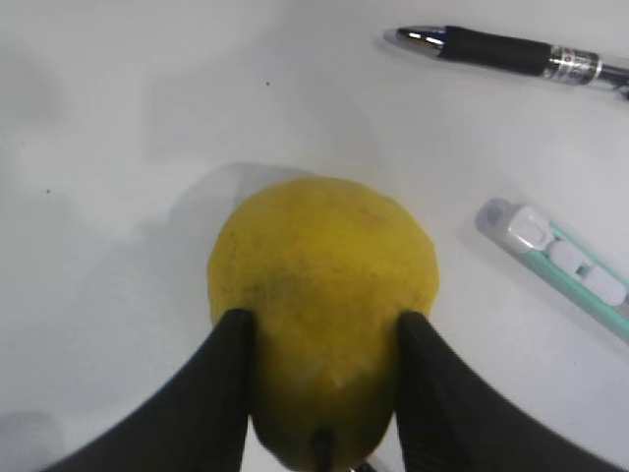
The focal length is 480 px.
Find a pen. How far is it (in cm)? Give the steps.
Pixel: (562, 64)
Endpoints: (511, 70), (518, 39)
Size in the image = √((518 − 511)² + (70 − 39)²) = 32 px
Real size ≈ 1.1 cm
Depth = focal length × real size / size in the image = 480 × 1.1 / 32 = 16.5 cm
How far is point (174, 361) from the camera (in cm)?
17.0
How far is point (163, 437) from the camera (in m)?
0.069
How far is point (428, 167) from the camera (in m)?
0.176
